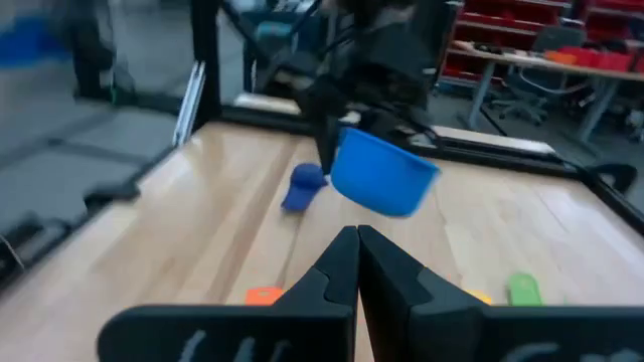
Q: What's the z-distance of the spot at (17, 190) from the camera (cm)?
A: The spot at (17, 190) lies at roughly 164.9 cm from the camera.
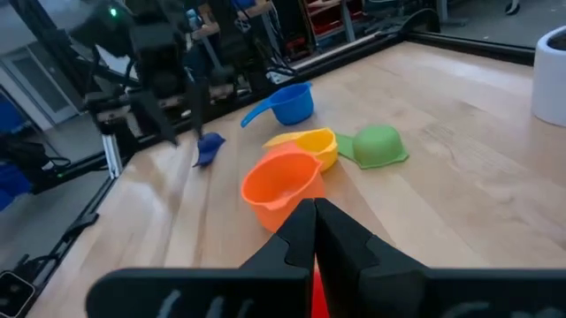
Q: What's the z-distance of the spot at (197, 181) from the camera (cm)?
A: The spot at (197, 181) lies at roughly 46.5 cm from the camera.
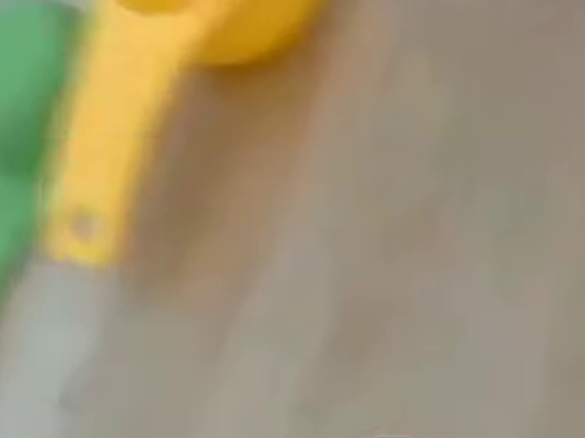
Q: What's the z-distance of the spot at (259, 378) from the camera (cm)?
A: The spot at (259, 378) lies at roughly 24.4 cm from the camera.
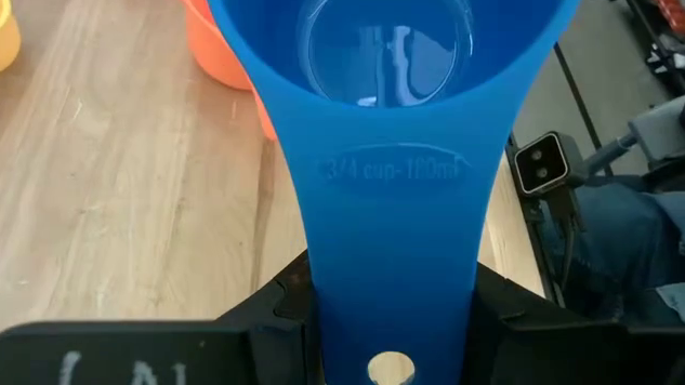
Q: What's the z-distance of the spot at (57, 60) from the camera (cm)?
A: The spot at (57, 60) lies at roughly 22.3 cm from the camera.
